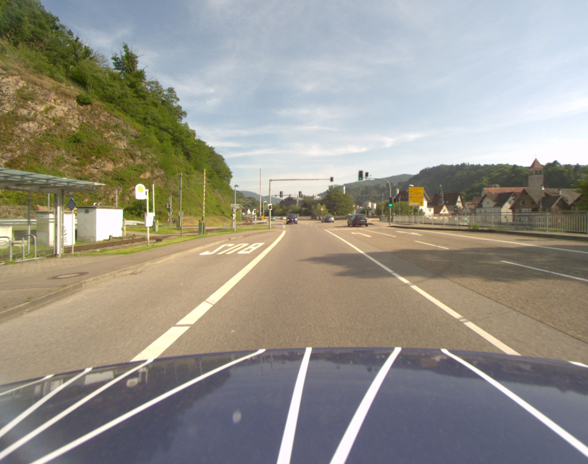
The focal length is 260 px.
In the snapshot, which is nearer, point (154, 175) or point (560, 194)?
point (154, 175)

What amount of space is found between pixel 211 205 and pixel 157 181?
15115 millimetres

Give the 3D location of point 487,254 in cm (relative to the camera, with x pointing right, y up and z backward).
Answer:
(708, -82, -923)

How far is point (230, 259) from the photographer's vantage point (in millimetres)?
10739

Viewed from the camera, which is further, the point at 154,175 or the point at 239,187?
the point at 154,175

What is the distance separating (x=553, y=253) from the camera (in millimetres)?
8812

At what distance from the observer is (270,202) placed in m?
31.7

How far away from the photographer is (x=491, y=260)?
26.7 feet

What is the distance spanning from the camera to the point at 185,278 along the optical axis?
7777 millimetres

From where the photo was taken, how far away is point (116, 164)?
50260 mm

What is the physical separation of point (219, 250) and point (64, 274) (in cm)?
613

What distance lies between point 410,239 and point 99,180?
5107cm

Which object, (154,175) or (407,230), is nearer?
(407,230)

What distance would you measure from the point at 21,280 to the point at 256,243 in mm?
9968

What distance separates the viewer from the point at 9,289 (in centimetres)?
680

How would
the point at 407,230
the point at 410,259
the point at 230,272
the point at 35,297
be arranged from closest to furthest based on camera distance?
the point at 35,297
the point at 230,272
the point at 410,259
the point at 407,230

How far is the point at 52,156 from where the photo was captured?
4247cm

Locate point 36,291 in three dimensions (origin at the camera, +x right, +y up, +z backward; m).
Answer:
(-5.76, -1.33, -6.39)

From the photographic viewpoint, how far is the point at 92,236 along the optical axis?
22.5 m

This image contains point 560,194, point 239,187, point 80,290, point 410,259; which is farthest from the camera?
point 560,194

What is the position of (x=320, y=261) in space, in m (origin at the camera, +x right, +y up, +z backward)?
(0.96, -1.03, -9.28)

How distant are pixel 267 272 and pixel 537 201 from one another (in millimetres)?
93931

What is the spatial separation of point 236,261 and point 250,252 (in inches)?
88.2
